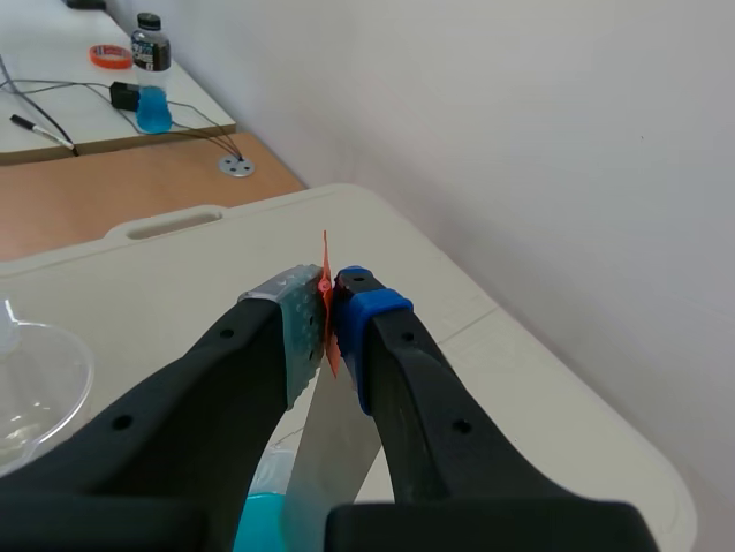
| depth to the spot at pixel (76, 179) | 79.9 cm |
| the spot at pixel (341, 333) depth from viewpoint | 11.9 cm |
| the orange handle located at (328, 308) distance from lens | 12.7 cm |
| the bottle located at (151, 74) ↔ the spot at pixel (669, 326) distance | 96.3 cm |
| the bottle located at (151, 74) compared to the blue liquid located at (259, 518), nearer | The blue liquid |
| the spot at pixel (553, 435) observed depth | 42.7 cm |
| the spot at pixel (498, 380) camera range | 45.5 cm |
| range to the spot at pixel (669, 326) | 53.4 cm |
